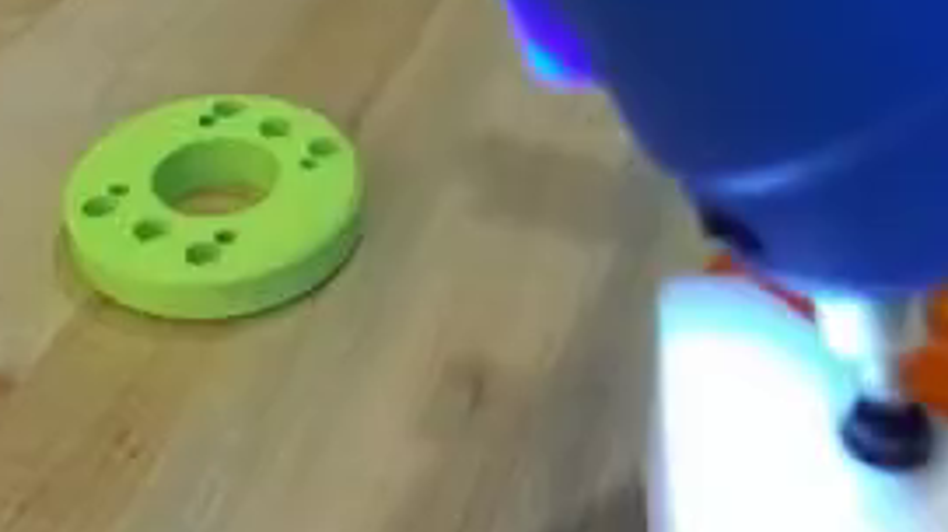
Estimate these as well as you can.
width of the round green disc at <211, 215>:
8.5cm
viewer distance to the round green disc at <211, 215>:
40.0cm
